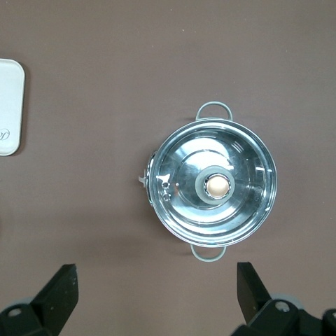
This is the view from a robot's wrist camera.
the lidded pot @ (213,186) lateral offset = right: 78 millimetres
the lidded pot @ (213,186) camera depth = 457 millimetres
